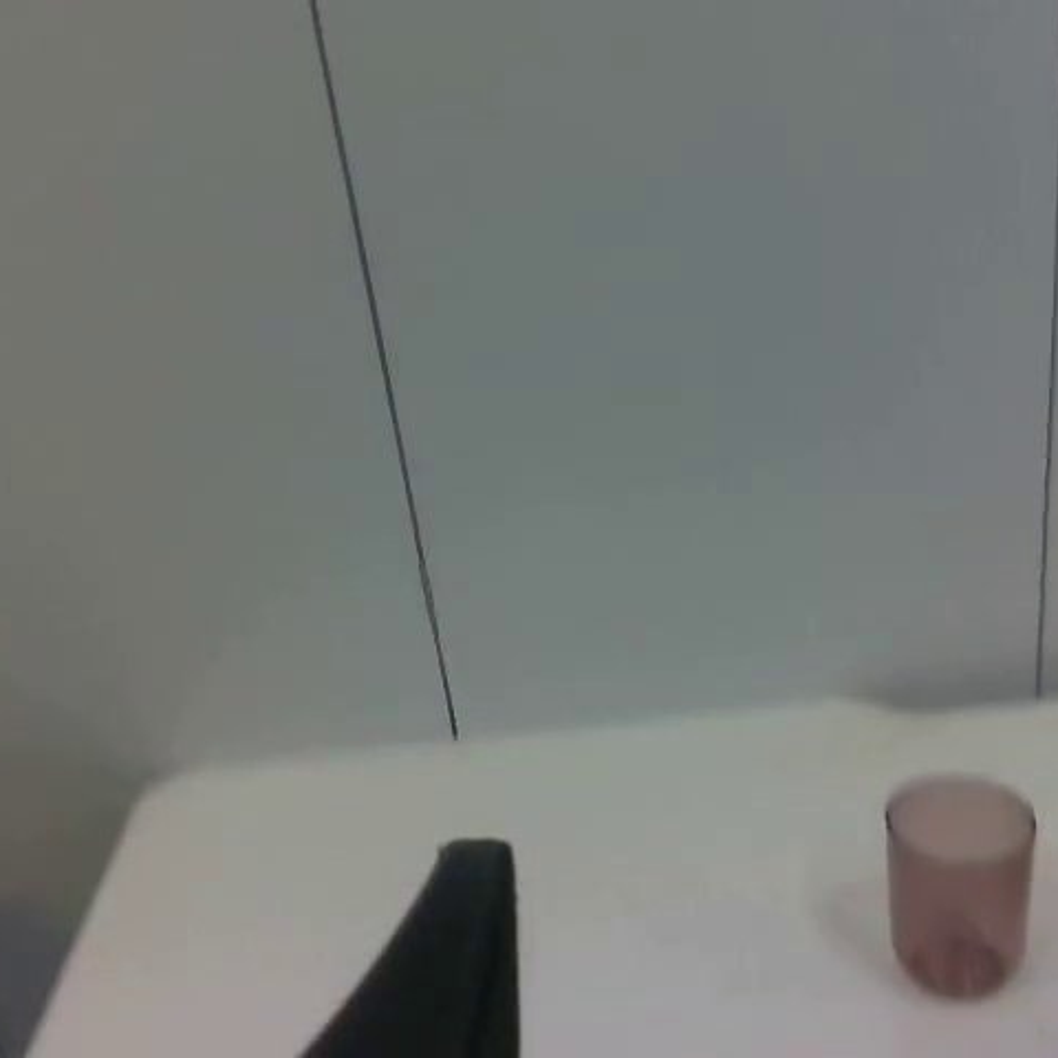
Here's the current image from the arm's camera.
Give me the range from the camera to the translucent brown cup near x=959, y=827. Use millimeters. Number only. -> 692
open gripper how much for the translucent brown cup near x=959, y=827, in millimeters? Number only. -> 64
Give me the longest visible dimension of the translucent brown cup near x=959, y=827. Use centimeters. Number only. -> 10.7
